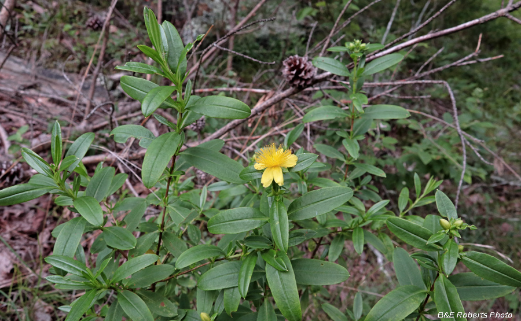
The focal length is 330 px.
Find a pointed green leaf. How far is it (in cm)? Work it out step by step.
Location: (318, 202)
Opposite edges: (287, 213), (352, 191)
Span in the image = √((352 − 287)² + (213 − 191)²) = 69 px
Physical span ≈ 5.7 cm
Distance = focal length × physical span ÷ span in the image = 330 × 5.7 ÷ 69 = 27.3 cm
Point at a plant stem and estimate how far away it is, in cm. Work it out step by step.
Location: (165, 204)
Opposite edges: (155, 263), (173, 155)
Span in the image = √((173 − 155)² + (263 − 155)²) = 109 px
Physical span ≈ 11.0 cm
Distance = focal length × physical span ÷ span in the image = 330 × 11.0 ÷ 109 = 33.3 cm
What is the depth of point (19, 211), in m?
0.653
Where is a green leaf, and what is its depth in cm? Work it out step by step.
Location: (477, 287)
Opposite edges: (448, 279), (510, 292)
Span in the image = √((510 − 448)² + (292 − 279)²) = 63 px
Physical span ≈ 5.5 cm
Distance = focal length × physical span ÷ span in the image = 330 × 5.5 ÷ 63 = 28.8 cm
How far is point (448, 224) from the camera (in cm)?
26.4
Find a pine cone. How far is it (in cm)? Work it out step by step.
Location: (298, 71)
Opposite edges: (283, 61), (312, 80)
Span in the image = √((312 − 283)² + (80 − 61)²) = 35 px
Physical span ≈ 5.3 cm
Distance = focal length × physical span ÷ span in the image = 330 × 5.3 ÷ 35 = 50.0 cm
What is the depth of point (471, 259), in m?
0.265
